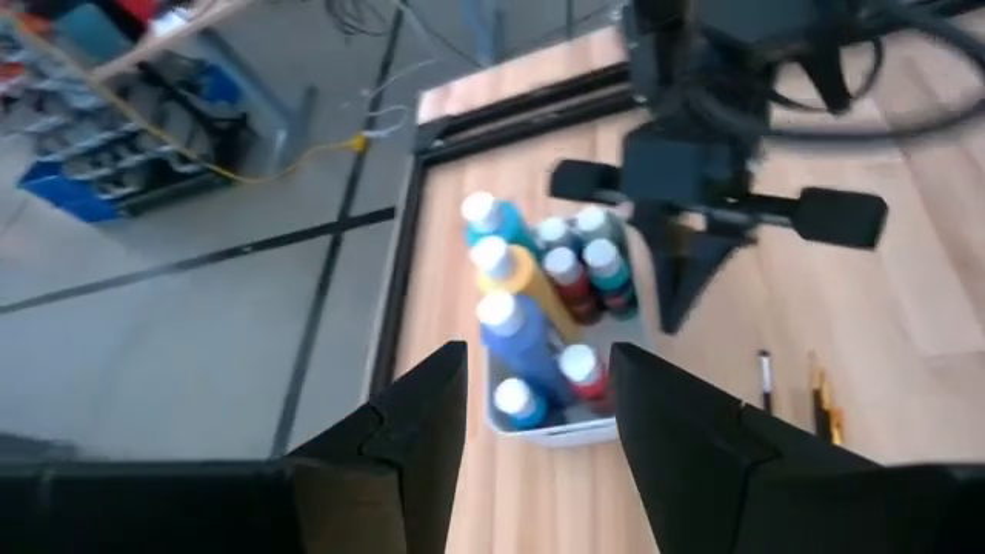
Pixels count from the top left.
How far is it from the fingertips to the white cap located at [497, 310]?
241 mm
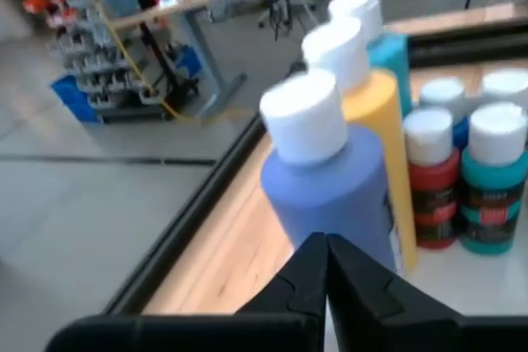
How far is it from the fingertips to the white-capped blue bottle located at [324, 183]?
24 mm
